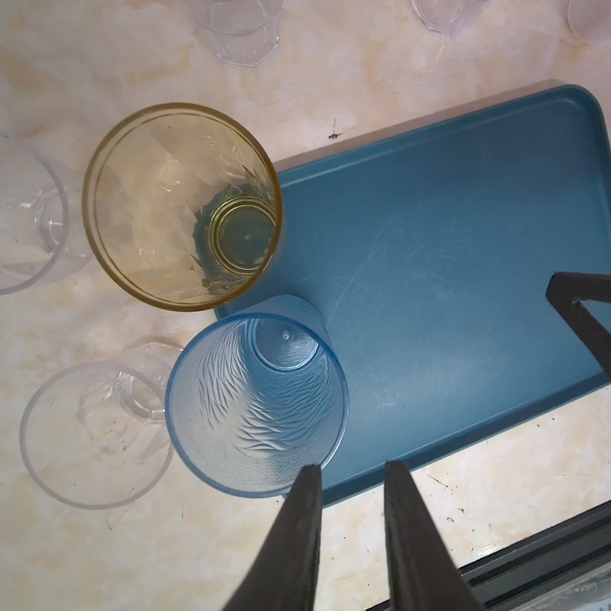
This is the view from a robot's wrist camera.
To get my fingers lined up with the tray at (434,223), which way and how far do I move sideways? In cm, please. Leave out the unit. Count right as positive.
+7.6
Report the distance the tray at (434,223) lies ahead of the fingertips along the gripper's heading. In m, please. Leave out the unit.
0.233
